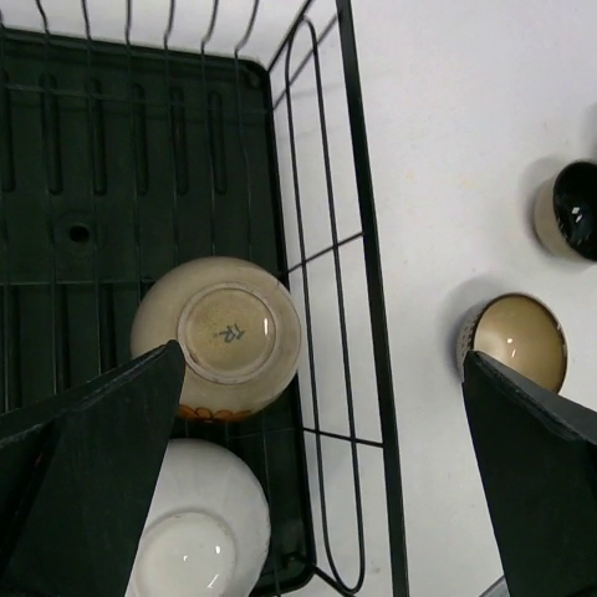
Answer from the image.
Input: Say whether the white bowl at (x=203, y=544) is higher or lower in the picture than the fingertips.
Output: lower
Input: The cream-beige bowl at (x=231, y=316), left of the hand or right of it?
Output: left
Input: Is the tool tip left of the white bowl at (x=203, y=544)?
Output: nope
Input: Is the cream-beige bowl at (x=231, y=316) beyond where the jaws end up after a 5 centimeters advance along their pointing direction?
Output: yep
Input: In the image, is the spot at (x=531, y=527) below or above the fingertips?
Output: below
